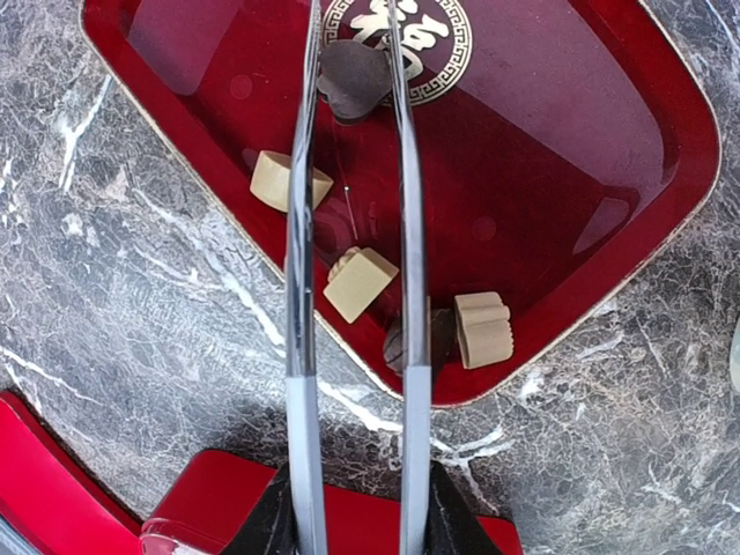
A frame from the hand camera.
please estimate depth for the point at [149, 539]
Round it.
~12 centimetres
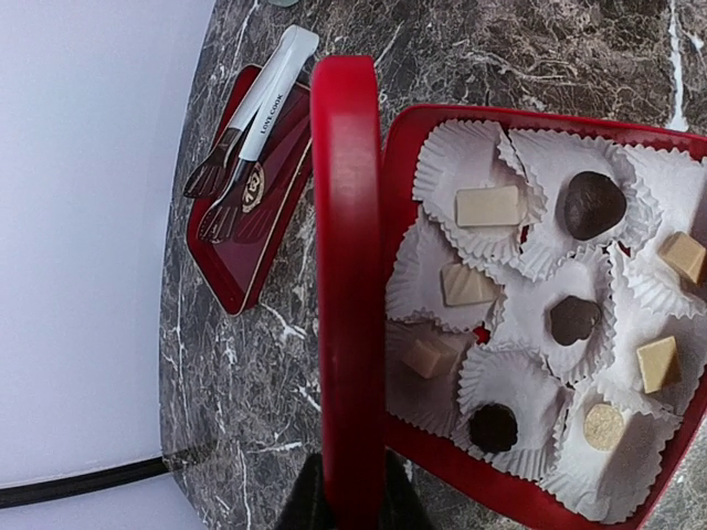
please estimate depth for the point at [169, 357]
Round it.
~57 centimetres
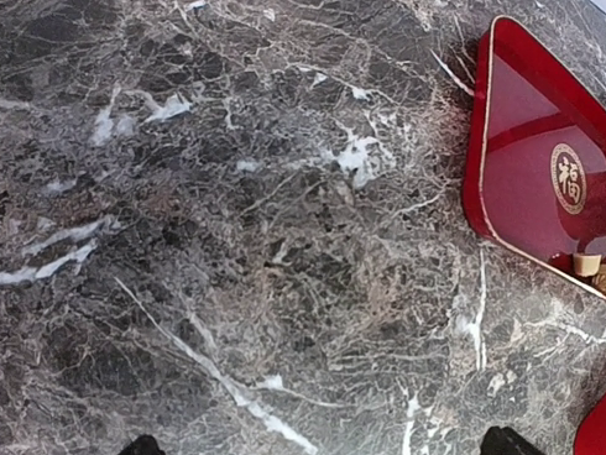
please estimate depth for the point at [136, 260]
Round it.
~16 centimetres
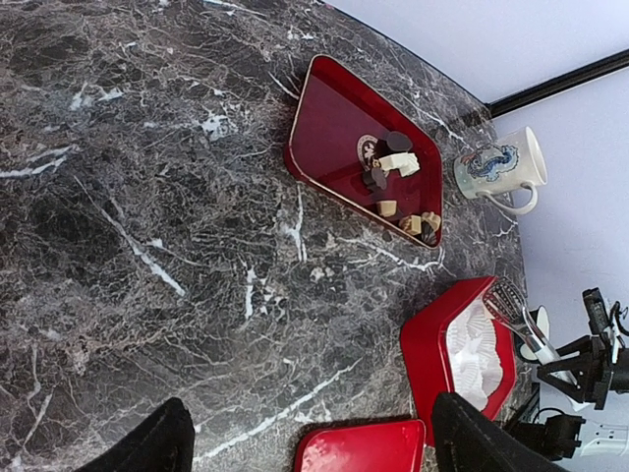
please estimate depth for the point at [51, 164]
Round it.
~18 centimetres
